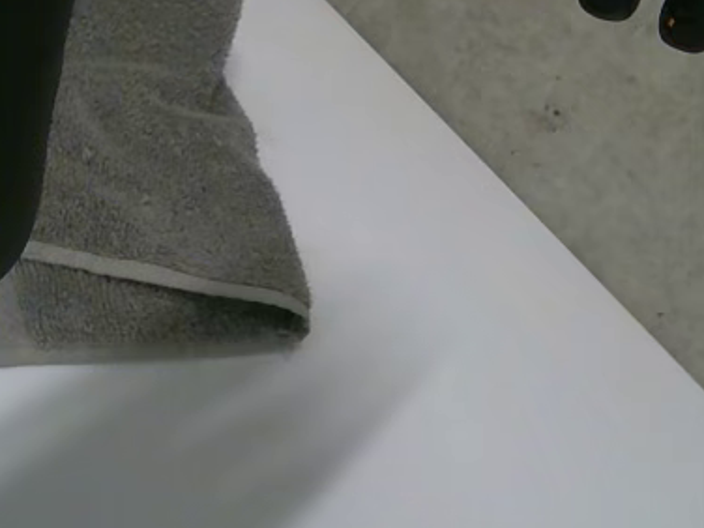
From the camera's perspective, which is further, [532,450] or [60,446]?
[532,450]

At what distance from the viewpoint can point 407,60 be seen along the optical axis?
670mm

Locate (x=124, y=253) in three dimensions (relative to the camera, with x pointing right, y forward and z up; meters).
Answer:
(-0.090, 0.296, 0.004)

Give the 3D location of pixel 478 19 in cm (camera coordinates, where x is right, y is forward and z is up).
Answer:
(11.0, 62.8, 21.3)

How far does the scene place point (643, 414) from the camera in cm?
51.9

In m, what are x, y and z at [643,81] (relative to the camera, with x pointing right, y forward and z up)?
(0.236, 0.578, 0.148)

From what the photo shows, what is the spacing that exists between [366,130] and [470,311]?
0.568 feet

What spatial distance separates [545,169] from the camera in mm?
639

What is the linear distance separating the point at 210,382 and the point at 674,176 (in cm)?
44.4

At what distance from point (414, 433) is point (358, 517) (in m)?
0.063

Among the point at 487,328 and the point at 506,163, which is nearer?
the point at 487,328

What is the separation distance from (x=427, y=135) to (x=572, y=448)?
0.972 ft

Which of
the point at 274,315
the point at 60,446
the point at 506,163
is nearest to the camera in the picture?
the point at 60,446

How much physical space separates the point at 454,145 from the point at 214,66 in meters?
0.304

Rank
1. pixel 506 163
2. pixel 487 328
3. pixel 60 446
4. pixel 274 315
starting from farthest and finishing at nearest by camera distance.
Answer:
pixel 506 163 > pixel 487 328 > pixel 274 315 > pixel 60 446

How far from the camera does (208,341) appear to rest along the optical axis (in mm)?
315

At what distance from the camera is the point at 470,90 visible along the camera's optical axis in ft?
2.133

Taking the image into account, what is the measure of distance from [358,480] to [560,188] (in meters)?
0.395

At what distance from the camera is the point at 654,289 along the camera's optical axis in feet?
2.048

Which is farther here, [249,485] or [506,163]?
[506,163]

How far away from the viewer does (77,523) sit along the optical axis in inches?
9.51

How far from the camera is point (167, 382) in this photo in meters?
0.293

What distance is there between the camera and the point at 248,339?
0.330 metres
